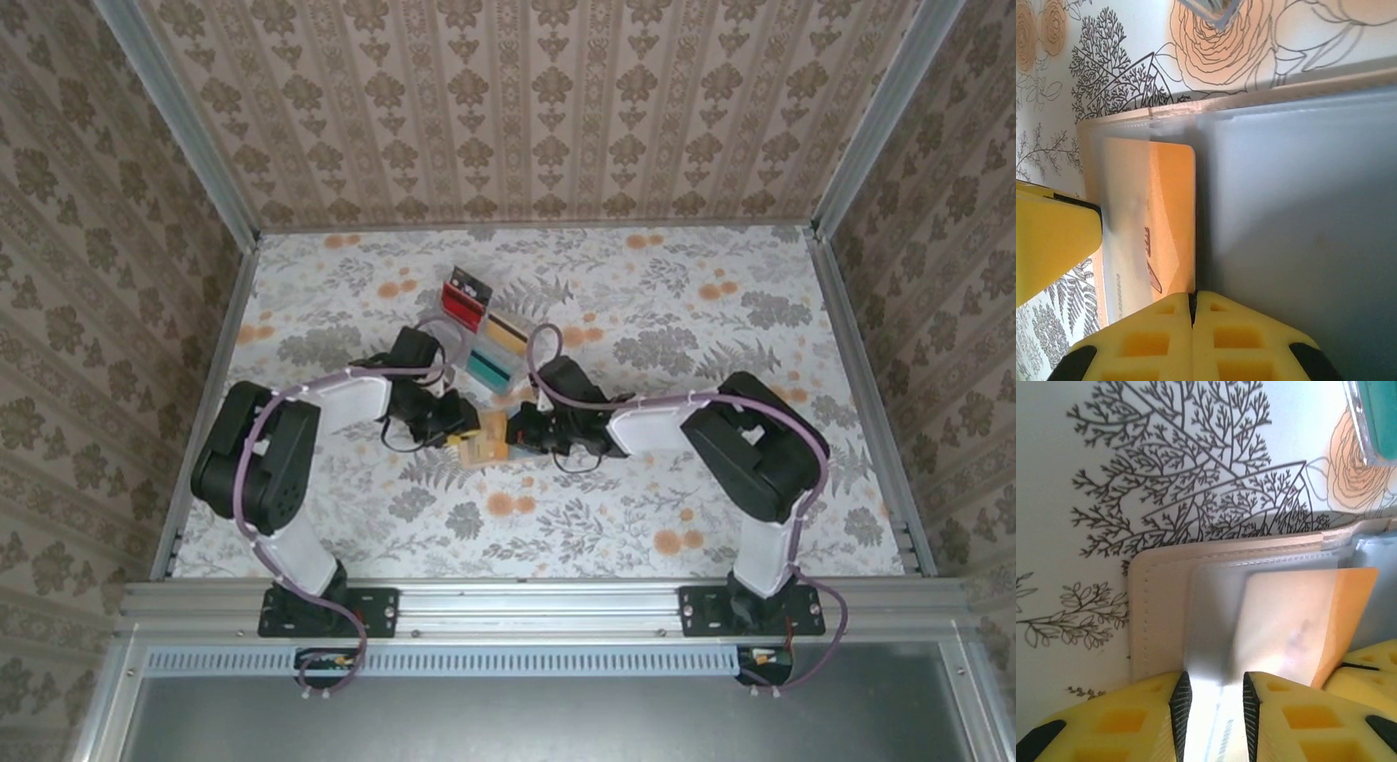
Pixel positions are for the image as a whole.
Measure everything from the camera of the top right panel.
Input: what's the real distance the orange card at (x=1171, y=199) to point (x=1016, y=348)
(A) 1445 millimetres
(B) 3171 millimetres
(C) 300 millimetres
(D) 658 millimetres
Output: C
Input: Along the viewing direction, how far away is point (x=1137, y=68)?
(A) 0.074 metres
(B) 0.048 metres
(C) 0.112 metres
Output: C
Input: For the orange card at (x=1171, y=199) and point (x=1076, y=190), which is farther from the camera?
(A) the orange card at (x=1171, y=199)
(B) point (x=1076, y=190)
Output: B
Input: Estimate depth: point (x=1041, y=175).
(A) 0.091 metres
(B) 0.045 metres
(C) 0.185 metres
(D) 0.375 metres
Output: C
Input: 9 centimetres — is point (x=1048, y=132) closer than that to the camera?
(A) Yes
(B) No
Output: B
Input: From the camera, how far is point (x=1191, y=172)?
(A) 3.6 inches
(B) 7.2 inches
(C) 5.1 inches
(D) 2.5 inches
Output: A
